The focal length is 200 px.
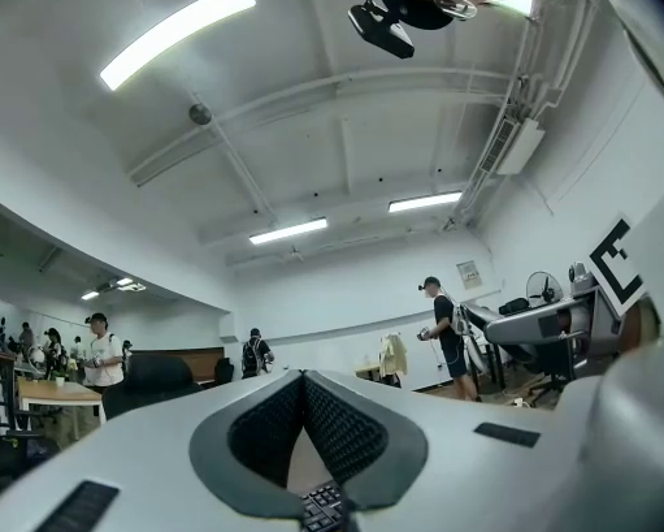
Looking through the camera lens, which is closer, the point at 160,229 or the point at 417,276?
the point at 160,229

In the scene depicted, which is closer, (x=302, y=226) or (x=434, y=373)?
(x=302, y=226)

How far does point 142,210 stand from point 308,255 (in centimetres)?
334.2

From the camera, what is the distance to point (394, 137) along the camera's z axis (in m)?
2.528

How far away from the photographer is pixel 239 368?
367.9cm

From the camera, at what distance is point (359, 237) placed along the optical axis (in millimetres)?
4046

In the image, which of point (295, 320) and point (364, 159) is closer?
point (364, 159)

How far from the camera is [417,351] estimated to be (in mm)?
3664

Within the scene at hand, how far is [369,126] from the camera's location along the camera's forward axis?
2.338 meters

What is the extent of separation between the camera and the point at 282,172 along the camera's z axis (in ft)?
8.950

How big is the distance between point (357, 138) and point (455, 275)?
3.447 meters

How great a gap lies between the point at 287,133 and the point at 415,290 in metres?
3.676

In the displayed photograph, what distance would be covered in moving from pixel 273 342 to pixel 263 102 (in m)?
4.199

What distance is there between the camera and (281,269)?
446.7cm

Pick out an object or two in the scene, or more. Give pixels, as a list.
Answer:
- keyboard [321, 511]

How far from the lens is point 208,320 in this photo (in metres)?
4.121

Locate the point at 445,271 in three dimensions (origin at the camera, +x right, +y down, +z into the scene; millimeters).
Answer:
(2510, 101, 4108)

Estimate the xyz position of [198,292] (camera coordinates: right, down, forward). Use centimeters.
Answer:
(-241.1, 46.4, 303.7)
